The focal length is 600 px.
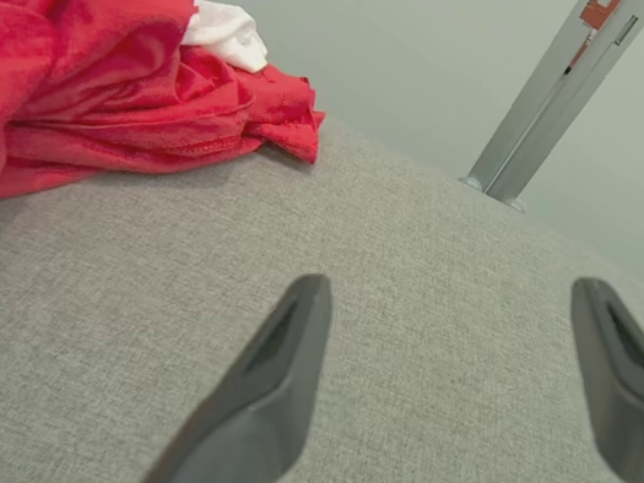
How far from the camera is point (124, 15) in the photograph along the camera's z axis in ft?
0.801

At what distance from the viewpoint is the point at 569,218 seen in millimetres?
741

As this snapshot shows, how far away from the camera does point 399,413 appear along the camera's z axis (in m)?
0.236

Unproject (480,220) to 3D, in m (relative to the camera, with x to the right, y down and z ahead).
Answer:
(0.106, -0.015, 0.388)

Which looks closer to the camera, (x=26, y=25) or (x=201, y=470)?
(x=201, y=470)

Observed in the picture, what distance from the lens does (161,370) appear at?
217mm

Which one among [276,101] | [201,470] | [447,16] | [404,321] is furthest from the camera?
[447,16]

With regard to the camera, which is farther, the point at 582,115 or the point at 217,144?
the point at 582,115

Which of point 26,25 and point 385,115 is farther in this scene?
point 385,115

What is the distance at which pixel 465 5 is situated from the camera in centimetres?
64.0

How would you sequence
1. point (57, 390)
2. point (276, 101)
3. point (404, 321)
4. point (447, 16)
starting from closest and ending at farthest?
point (57, 390) < point (404, 321) < point (276, 101) < point (447, 16)

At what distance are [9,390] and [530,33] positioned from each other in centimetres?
61.3

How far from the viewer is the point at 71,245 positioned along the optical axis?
0.810ft

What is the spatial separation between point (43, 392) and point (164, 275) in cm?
6.5

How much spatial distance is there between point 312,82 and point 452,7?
0.186 meters

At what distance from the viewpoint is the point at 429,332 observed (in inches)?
10.95

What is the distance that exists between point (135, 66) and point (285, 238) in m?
0.096

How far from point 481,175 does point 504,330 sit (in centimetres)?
47.6

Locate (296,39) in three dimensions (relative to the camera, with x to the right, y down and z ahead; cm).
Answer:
(-2.6, -23.2, 70.9)

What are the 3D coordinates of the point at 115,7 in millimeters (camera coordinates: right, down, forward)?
(-76, -88, 243)

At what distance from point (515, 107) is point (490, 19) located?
0.106m

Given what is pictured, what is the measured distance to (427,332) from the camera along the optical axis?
0.911ft

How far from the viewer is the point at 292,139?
0.334 meters
